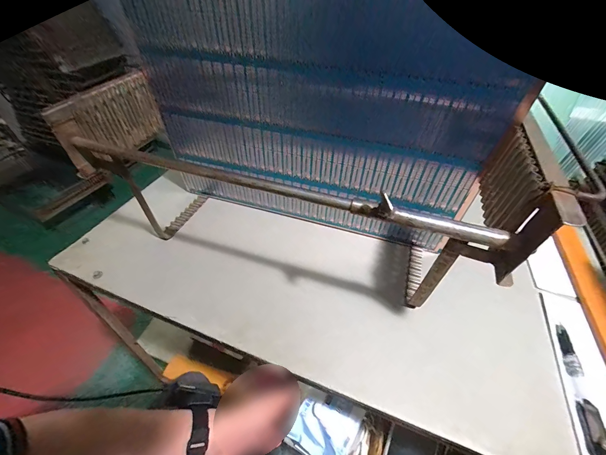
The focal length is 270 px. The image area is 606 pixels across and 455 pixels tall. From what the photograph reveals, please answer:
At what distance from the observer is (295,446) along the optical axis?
0.448m

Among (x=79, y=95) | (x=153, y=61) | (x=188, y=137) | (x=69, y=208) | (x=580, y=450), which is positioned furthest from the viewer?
(x=69, y=208)

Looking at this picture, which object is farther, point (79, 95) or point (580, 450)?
point (79, 95)

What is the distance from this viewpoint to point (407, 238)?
1.478 feet

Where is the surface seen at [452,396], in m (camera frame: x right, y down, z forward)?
(0.175, 0.197, 0.318)

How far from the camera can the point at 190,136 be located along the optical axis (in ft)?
1.503

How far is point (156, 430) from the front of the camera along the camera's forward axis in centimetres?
32.1

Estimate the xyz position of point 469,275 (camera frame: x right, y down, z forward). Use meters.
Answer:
(0.272, 0.079, 0.444)

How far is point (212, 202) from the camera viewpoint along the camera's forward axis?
53.7 cm

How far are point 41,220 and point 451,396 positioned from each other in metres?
2.609

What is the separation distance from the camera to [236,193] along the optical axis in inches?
20.19

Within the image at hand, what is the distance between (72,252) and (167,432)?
1.046 ft

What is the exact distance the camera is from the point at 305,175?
43.3 cm

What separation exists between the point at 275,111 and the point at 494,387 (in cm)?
44.3

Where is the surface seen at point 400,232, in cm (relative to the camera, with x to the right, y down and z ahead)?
(16.1, 0.9, 45.1)

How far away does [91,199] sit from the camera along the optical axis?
1657mm

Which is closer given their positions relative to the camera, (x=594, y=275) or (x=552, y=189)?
(x=552, y=189)

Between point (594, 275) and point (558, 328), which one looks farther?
point (594, 275)

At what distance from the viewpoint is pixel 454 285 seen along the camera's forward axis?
44.1cm

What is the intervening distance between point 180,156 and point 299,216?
24.1 cm

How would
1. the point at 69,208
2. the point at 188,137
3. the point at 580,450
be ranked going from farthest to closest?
the point at 69,208, the point at 188,137, the point at 580,450

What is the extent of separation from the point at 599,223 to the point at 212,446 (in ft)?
2.796

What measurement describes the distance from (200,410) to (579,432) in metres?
0.432
